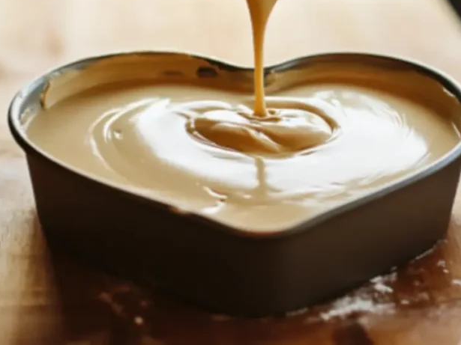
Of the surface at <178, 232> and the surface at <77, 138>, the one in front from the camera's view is the surface at <178, 232>.
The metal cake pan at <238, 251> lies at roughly 63 cm from the camera.
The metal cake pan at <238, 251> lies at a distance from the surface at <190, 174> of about 8 cm.
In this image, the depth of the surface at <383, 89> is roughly 79 cm.
